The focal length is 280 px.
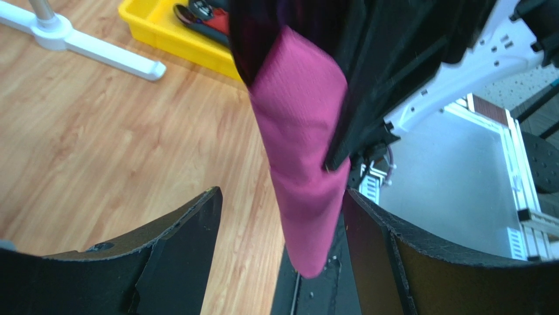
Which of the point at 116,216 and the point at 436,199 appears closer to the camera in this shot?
the point at 116,216

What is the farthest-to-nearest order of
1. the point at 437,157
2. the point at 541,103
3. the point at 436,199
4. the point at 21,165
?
the point at 541,103
the point at 437,157
the point at 436,199
the point at 21,165

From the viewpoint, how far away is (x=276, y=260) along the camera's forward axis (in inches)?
17.65

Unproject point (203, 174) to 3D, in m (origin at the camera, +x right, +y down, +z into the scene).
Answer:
(-0.132, 0.023, 0.469)

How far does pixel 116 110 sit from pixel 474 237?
28.89 inches

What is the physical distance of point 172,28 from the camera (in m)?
0.567

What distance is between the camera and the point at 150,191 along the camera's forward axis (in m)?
0.430

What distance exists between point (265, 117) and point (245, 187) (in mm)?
391

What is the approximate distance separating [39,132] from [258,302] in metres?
0.410

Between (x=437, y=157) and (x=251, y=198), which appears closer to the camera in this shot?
(x=251, y=198)

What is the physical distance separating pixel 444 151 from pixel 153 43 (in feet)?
2.223

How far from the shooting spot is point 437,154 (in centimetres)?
66.2

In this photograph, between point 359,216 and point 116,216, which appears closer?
point 359,216

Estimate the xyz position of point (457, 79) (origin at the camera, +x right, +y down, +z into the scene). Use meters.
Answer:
(0.233, -0.108, 0.377)

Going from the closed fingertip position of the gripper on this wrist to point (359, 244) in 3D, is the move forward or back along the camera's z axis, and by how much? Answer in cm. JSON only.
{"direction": "back", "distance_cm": 3.2}

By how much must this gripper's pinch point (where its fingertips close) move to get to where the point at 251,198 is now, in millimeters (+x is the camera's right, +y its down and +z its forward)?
(-53, 45, 328)

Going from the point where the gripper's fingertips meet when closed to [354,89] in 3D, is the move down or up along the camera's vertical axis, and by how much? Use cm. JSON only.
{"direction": "up", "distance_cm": 4.8}

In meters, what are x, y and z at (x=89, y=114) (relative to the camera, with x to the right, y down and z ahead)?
(-0.310, -0.073, 0.449)

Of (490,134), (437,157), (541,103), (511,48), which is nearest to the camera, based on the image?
(511,48)

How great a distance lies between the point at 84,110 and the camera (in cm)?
44.9

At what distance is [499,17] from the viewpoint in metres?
0.343

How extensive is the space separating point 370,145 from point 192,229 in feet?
1.303

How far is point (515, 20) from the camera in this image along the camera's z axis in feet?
1.109

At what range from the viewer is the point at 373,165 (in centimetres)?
58.2

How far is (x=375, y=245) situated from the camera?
0.319 ft

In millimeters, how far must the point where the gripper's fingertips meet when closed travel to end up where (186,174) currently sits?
348

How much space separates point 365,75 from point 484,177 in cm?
73.3
